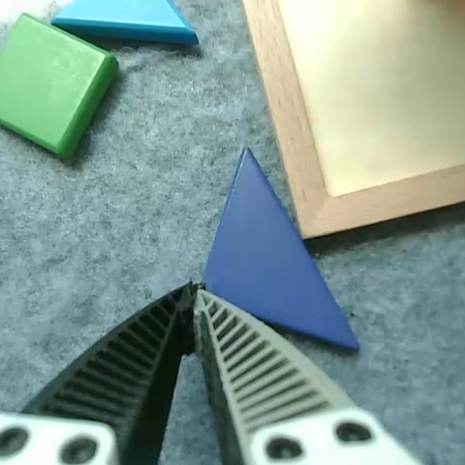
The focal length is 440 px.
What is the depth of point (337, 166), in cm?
12.9
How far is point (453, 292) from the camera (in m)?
0.124
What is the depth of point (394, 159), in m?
0.127
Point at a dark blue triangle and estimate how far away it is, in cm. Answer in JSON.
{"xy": [271, 262], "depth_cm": 12.5}
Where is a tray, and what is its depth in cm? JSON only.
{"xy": [281, 98], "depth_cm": 12.8}
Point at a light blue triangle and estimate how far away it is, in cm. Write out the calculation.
Location: (131, 20)
Endpoints: (56, 14), (189, 23)
Size in pixels = sqrt((189 - 56)^2 + (23 - 14)^2) = 133 px
Real size: about 4.2 cm
Depth = focal length * real size / size in pixels = 440 * 4.2 / 133 = 13.9 cm
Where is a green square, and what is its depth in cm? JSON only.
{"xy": [44, 81], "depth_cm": 13.6}
